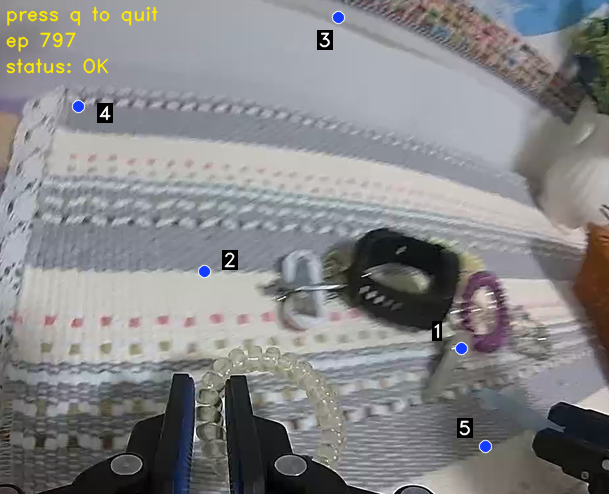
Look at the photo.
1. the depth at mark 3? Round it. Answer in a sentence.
The camera is separated from mark 3 by 32 cm.
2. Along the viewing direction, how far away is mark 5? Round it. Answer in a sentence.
From the look of it, mark 5 is 19 cm from the camera.
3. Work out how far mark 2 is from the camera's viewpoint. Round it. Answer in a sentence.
Looking through the camera, mark 2 is about 20 cm away.
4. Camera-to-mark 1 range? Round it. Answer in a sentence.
The z-distance from the camera to mark 1 is 24 cm.
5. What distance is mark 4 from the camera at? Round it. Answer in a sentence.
The distance from the camera to mark 4 is 25 cm.
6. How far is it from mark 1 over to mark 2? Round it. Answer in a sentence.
The Euclidean distance from mark 1 to mark 2 measures 16 cm.
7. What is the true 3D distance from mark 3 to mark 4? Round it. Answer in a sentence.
As the crow flies, mark 3 to mark 4 is 23 cm.
